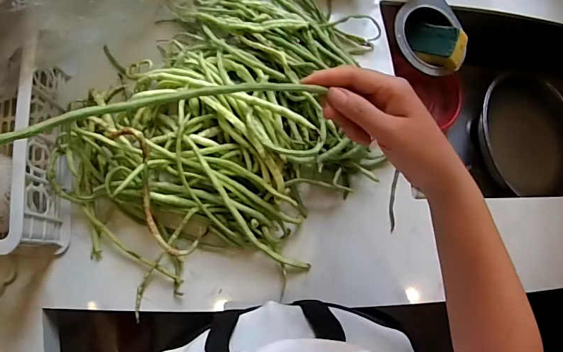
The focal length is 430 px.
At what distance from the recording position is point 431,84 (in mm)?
852

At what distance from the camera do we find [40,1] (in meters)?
0.438

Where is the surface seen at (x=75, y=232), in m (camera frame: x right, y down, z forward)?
(-0.302, 0.081, 0.582)

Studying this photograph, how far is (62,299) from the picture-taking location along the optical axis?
0.562m

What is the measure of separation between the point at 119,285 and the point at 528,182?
2.497 ft

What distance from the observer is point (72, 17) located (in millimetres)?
473

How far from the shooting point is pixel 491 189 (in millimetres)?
848

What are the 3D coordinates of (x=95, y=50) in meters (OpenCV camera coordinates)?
(-0.298, -0.219, 0.656)

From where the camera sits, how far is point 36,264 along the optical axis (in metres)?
0.566

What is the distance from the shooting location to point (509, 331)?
33.9 centimetres

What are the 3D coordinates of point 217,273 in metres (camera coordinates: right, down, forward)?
(-0.086, 0.133, 0.578)

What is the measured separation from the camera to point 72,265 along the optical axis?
57.4 centimetres

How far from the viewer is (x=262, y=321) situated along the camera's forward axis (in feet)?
1.517
